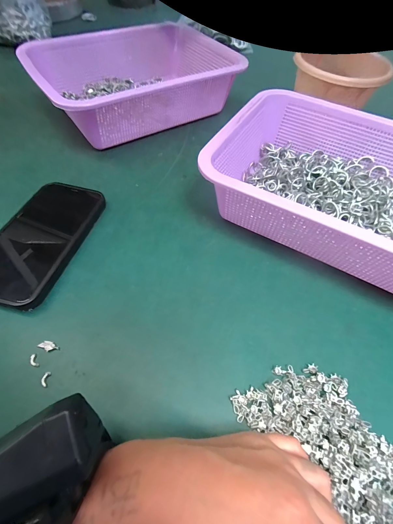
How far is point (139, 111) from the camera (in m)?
0.370
